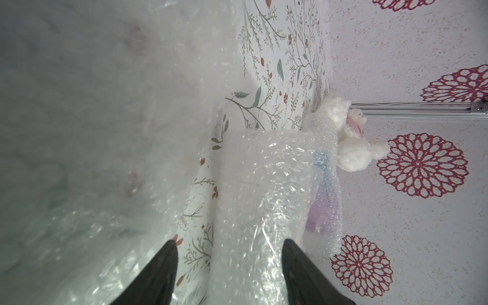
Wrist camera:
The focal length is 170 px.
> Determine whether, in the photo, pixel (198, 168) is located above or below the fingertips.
Above
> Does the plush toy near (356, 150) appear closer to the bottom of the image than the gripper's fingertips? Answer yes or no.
No
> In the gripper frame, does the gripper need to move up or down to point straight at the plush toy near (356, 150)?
down
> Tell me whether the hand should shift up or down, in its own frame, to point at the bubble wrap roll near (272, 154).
up
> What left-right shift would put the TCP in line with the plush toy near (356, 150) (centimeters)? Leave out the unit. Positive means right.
26
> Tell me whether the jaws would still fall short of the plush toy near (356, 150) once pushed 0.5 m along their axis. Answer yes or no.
No
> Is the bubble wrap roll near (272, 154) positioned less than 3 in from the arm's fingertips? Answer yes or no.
Yes
